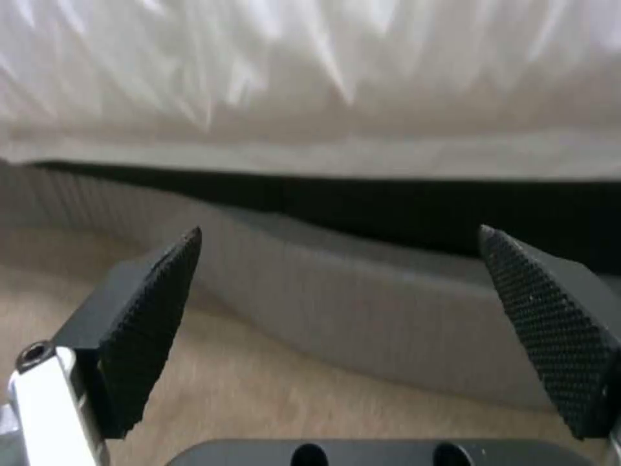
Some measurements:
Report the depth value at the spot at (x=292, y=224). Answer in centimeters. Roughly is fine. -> Depth: 44 cm.
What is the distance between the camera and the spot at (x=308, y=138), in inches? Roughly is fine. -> The depth is 13 in.
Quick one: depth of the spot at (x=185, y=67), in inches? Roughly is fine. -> The spot at (x=185, y=67) sits about 14 in away.
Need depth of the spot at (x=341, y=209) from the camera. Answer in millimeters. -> 394 mm, roughly.
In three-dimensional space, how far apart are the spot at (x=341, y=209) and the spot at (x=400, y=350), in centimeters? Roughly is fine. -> My estimate is 18 cm.
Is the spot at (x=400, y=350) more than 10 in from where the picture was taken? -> Yes.
